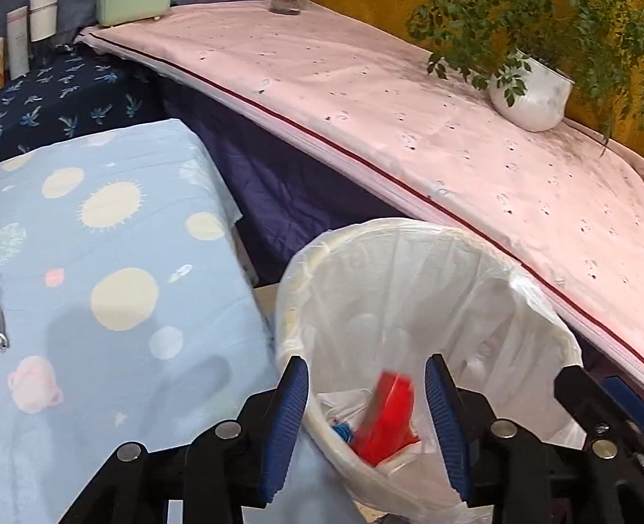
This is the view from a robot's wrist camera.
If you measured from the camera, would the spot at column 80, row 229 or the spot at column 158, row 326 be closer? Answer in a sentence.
The spot at column 158, row 326 is closer to the camera.
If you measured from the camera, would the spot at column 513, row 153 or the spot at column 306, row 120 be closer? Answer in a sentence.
The spot at column 306, row 120 is closer to the camera.
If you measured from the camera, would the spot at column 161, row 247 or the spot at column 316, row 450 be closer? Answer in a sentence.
The spot at column 316, row 450 is closer to the camera.
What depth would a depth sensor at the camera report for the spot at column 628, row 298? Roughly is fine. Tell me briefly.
Roughly 279mm from the viewpoint.
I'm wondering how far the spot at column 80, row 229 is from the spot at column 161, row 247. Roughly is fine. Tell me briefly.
About 87mm apart.
